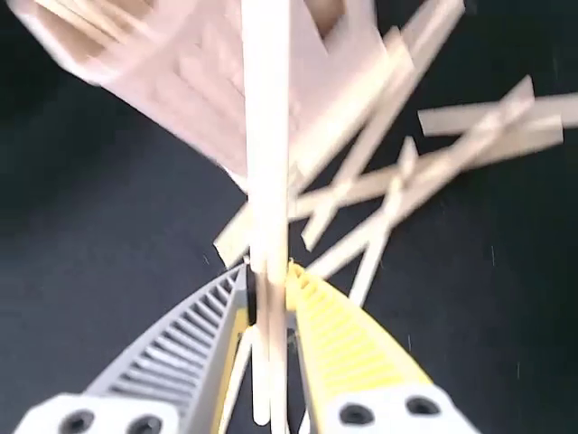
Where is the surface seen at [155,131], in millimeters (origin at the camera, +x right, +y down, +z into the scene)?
(-110, -72, 369)

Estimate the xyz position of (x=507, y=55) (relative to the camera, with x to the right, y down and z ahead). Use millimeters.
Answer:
(158, -108, 284)

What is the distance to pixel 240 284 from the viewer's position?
0.114 meters

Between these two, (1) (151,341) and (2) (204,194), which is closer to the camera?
(1) (151,341)

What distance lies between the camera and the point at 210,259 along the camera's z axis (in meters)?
0.315

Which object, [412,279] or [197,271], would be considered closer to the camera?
[412,279]

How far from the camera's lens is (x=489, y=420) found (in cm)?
22.9

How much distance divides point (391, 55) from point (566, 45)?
0.376 ft

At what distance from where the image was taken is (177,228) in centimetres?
33.3

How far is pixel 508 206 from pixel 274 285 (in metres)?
0.199

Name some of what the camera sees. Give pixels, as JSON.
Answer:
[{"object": "basket", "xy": [163, 81]}]

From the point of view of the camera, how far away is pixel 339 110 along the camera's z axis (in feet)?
1.037

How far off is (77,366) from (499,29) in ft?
1.326

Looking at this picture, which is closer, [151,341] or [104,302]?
[151,341]

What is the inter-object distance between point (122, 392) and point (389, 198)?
0.236 meters

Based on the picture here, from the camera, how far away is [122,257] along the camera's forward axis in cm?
34.3

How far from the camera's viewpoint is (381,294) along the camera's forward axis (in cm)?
26.7

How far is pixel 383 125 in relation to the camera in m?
0.299
